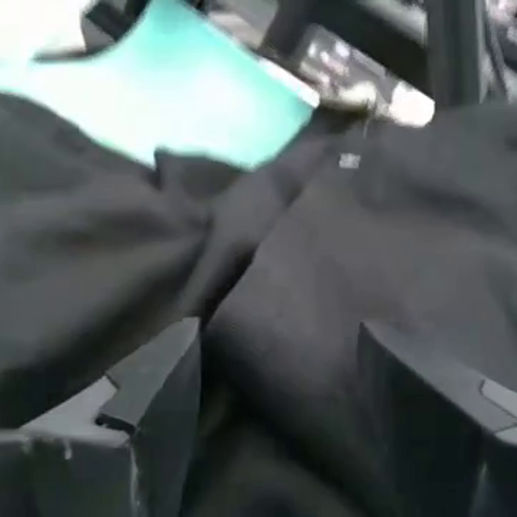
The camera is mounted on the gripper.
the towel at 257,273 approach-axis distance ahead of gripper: 1.1 in
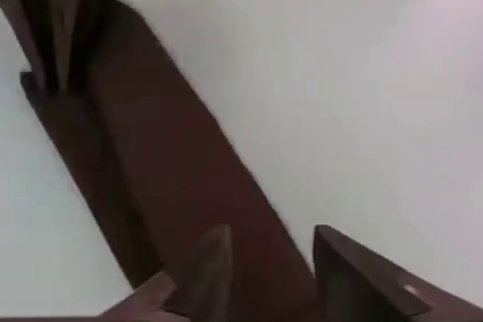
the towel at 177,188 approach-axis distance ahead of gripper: 3.9 in
